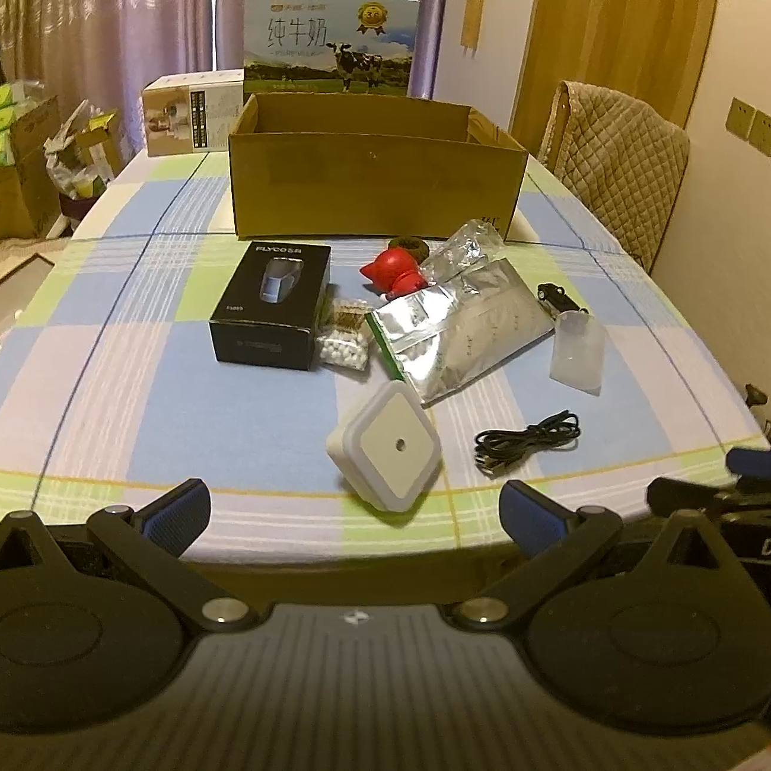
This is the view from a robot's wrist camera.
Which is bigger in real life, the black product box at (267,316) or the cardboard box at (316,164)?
cardboard box
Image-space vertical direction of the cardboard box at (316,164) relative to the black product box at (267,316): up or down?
up
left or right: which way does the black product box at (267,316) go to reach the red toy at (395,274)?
right
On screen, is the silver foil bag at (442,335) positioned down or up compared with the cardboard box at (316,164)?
down
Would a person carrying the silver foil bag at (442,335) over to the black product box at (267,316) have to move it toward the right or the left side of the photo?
left
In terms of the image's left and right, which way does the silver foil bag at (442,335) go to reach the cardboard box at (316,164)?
left
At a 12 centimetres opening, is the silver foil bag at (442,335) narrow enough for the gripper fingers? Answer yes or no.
Yes.
